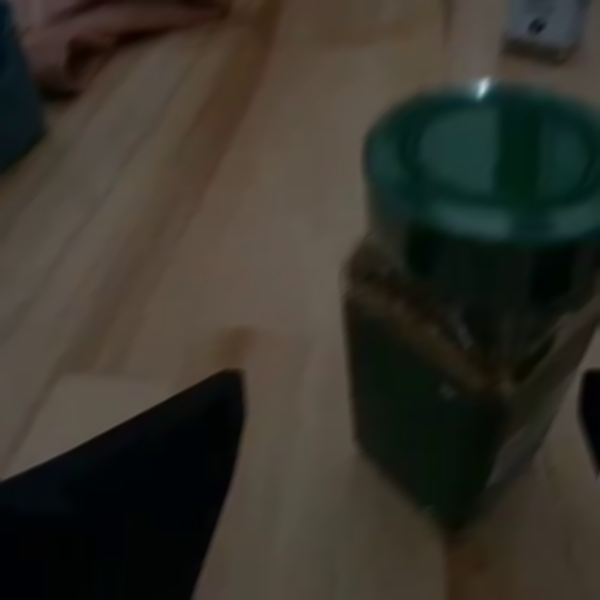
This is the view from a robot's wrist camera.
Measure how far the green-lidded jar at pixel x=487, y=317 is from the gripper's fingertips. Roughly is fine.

3 centimeters

